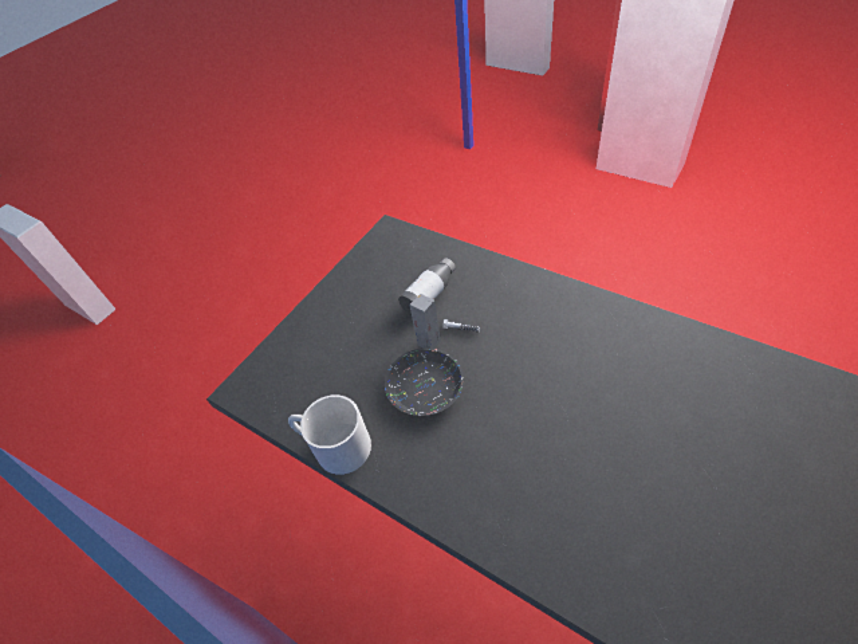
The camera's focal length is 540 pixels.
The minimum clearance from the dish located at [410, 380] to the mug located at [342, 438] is 2.2 in.
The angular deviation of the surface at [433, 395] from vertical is 90 degrees.
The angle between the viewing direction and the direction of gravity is 40 degrees.
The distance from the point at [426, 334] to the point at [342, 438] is 8.6 in.
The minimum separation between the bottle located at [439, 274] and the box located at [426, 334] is 1.4 in.
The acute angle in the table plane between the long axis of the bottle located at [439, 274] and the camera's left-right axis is 53 degrees.
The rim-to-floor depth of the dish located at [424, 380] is 0.7 in.
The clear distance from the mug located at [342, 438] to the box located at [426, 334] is 7.1 in.
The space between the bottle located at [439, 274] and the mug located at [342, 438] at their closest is 9.2 in.
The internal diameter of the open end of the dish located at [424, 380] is 4.8 in.
